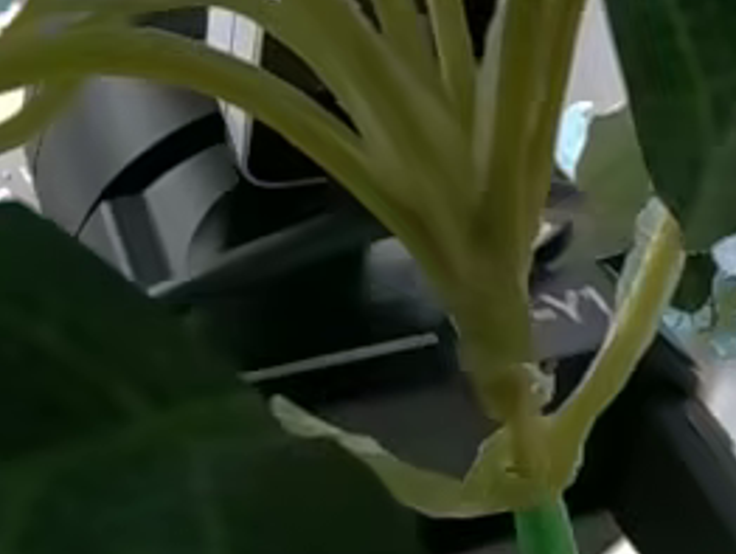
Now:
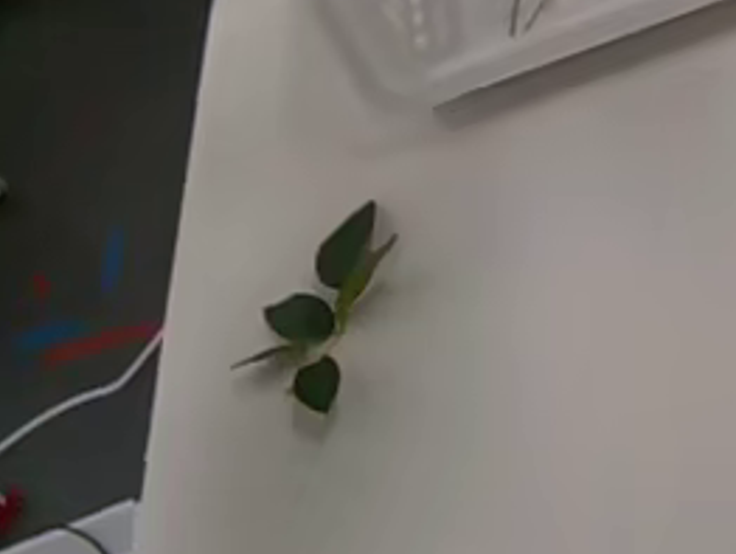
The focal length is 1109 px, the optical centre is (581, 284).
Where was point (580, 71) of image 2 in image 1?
out of view
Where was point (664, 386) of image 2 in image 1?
out of view
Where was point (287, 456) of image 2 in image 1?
out of view
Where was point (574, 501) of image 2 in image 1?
out of view
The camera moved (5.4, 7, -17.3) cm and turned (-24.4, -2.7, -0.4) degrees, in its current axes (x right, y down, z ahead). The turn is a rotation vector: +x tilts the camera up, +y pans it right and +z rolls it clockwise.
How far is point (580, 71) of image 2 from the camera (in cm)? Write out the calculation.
Match in image 1: out of view, so can't triangulate
Depth: about 71.7 cm
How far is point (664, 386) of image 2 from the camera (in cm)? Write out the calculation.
Match in image 1: out of view, so can't triangulate
Depth: about 55.6 cm
